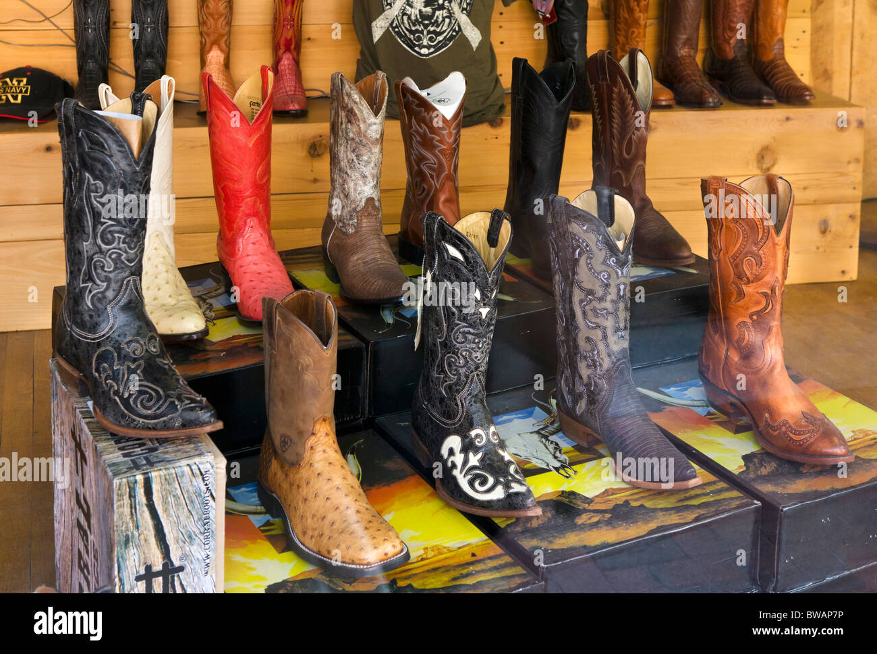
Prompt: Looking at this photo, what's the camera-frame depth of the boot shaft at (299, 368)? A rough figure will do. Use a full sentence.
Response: The distance from the camera to the boot shaft at (299, 368) is 150 centimetres.

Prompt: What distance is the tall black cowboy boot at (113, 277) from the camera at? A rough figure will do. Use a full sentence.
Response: From the viewpoint of this photo, the tall black cowboy boot at (113, 277) is 151 centimetres away.

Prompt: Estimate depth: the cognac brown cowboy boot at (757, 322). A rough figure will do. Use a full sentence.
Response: The distance between the lens and the cognac brown cowboy boot at (757, 322) is 173 centimetres.

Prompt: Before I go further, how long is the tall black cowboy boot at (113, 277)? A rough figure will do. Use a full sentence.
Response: Taking its longest dimension, the tall black cowboy boot at (113, 277) measures about 35 centimetres.

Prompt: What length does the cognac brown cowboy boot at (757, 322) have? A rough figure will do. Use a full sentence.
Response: Judging from the image, the cognac brown cowboy boot at (757, 322) is about 35 centimetres long.

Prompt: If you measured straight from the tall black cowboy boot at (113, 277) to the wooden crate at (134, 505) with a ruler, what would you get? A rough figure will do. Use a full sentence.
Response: The segment joining the tall black cowboy boot at (113, 277) and the wooden crate at (134, 505) has a length of 25 centimetres.

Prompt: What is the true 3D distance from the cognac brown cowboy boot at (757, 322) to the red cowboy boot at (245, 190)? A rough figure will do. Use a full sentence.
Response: Going straight from the cognac brown cowboy boot at (757, 322) to the red cowboy boot at (245, 190) covers 67 centimetres.

